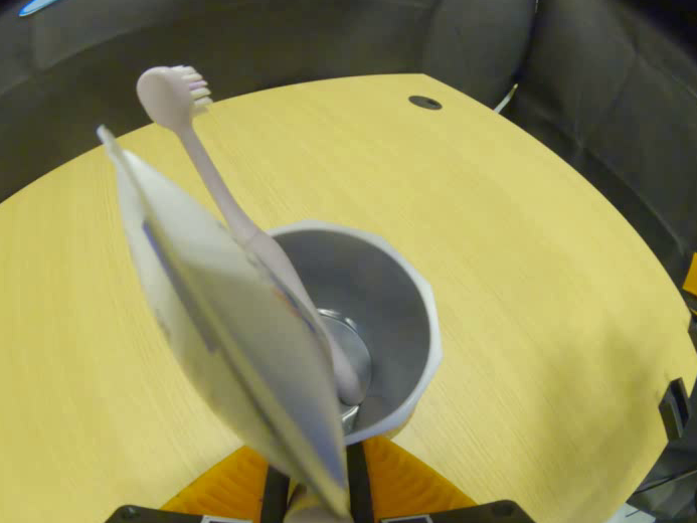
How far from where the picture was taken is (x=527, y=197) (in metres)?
0.358

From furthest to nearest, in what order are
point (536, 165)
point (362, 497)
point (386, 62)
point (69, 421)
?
point (386, 62)
point (536, 165)
point (69, 421)
point (362, 497)

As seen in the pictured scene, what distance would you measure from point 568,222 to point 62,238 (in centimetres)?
63.0

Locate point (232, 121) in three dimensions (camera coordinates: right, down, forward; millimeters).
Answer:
(-165, -245, 415)

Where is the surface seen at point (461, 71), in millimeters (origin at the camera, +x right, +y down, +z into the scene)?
(298, -558, 643)

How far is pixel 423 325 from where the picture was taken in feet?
0.365

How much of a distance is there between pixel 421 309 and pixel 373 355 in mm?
61

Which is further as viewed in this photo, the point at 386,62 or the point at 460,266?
the point at 386,62

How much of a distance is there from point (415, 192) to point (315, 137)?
0.161 metres

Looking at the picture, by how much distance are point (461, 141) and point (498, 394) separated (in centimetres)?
38.5

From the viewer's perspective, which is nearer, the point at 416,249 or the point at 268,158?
the point at 416,249

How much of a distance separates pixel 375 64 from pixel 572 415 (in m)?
0.744

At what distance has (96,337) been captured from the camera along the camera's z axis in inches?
8.12

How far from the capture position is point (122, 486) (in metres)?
0.133

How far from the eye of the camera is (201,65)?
1.298 ft

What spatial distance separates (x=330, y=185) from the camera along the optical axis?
0.336 meters

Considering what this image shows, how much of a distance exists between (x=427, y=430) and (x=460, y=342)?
8.6 centimetres

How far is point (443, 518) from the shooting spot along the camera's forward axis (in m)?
0.053

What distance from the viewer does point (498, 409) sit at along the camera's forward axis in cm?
21.1

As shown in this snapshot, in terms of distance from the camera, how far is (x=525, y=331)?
0.253 metres

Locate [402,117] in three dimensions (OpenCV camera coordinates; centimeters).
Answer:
(8.9, -25.8, 45.0)

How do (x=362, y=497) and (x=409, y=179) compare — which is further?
(x=409, y=179)

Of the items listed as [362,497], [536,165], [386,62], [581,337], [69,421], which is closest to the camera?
[362,497]
